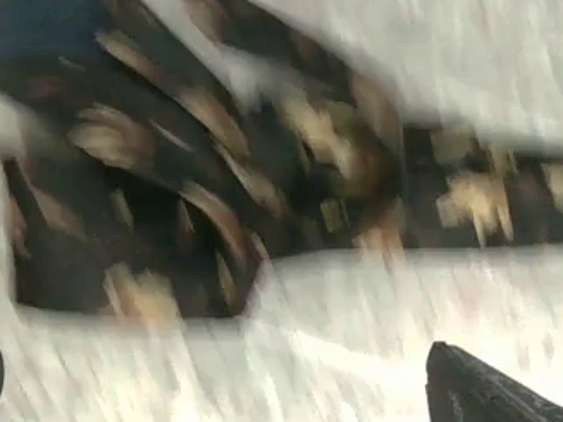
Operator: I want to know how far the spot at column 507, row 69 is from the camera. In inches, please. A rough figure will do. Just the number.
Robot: 13
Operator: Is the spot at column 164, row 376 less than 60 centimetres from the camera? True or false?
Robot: true
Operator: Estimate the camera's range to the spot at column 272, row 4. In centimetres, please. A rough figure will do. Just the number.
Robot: 32
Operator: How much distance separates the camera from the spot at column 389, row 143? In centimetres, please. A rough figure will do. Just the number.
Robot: 30
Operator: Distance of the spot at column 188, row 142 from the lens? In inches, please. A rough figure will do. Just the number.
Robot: 11
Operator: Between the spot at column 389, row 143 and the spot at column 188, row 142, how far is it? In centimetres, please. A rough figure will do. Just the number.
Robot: 8
